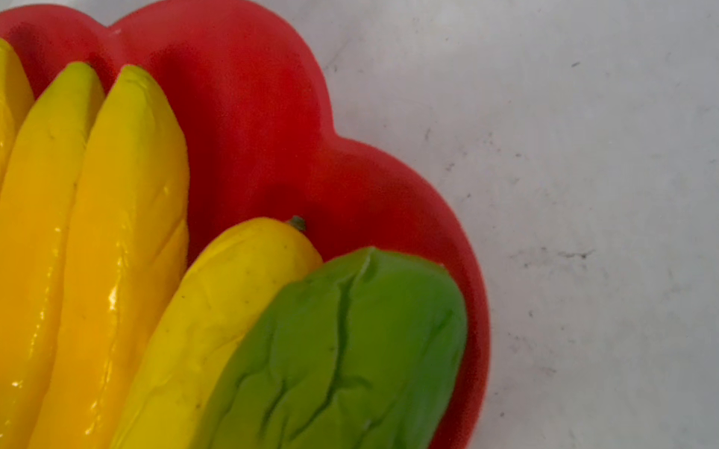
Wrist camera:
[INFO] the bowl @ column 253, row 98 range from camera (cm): 15.7
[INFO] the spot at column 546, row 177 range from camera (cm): 17.7
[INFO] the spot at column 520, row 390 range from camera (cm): 15.8
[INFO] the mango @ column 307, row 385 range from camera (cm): 8.8
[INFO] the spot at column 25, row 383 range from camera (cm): 14.5
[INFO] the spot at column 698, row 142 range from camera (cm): 17.3
